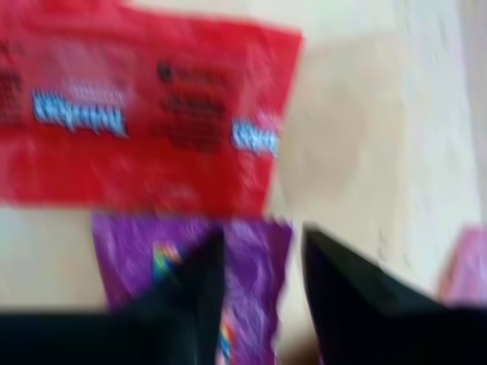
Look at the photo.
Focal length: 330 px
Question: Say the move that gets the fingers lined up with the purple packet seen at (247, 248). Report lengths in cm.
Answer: 0.3 cm left and 0.6 cm down to line up with the purple packet seen at (247, 248).

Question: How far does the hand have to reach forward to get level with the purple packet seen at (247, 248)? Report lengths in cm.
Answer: 0.5 cm ahead.

